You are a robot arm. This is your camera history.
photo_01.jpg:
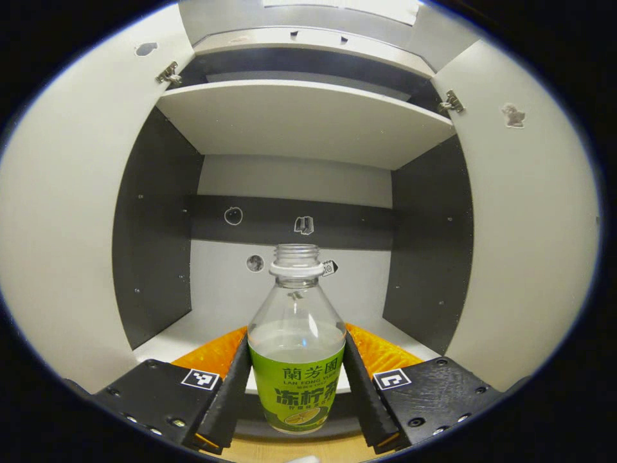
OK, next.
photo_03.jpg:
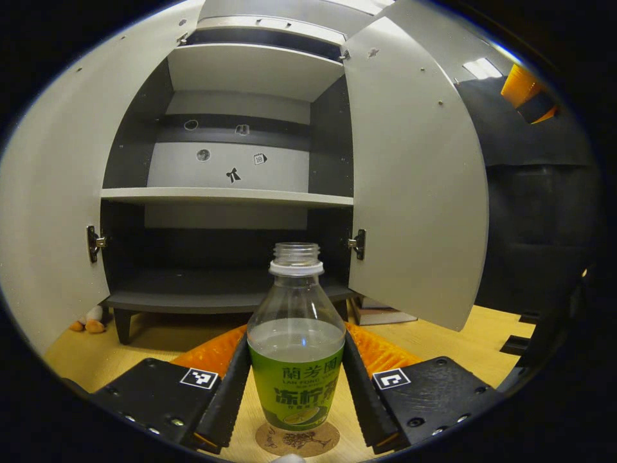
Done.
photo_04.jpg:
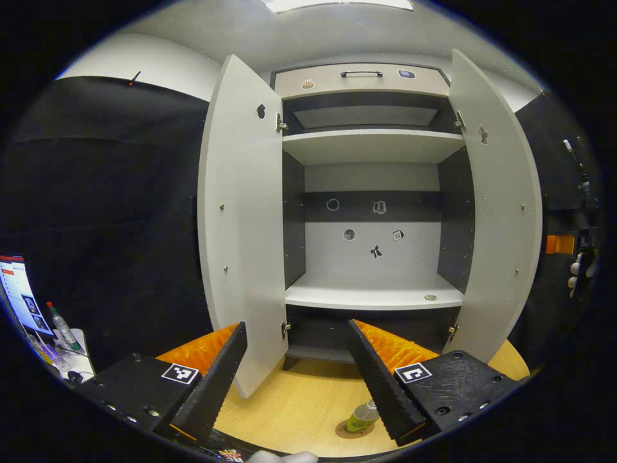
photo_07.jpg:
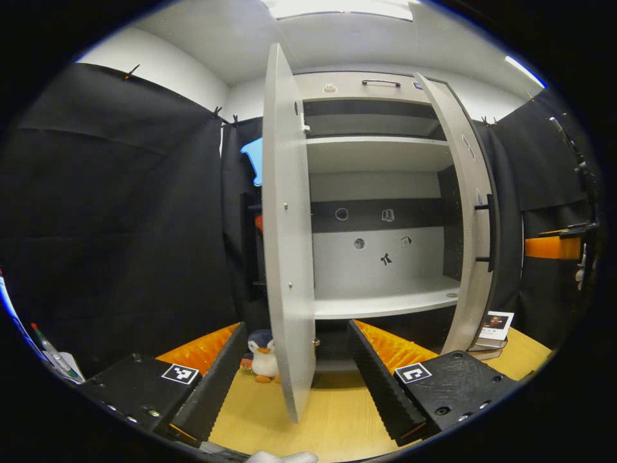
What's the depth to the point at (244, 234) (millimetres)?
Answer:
The camera is 1096mm from the point at (244, 234).
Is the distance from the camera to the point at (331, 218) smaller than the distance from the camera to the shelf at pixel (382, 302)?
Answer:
No
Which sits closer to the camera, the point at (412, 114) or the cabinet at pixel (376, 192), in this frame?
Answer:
The point at (412, 114).
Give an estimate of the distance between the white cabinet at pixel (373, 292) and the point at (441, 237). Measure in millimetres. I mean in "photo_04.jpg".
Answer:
333mm or so.
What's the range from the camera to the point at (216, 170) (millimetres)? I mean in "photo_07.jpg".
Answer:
About 1037mm.
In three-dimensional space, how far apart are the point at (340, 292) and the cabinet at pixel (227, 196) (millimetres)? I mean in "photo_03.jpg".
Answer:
It's about 277mm.
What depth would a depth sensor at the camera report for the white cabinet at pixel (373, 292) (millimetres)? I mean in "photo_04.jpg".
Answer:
It's 514mm away.
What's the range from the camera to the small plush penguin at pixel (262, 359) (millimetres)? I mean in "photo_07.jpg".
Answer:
Roughly 603mm.
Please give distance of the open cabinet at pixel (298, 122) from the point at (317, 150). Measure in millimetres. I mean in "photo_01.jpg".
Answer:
They're about 115mm apart.
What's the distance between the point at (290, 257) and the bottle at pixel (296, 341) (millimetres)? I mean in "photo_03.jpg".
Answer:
approx 51mm
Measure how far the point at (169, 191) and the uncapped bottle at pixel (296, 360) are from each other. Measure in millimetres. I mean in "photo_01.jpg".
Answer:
Somewhere around 362mm.
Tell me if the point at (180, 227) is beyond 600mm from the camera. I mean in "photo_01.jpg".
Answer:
No
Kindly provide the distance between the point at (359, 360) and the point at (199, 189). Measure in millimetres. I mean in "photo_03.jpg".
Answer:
Best guess: 292mm.
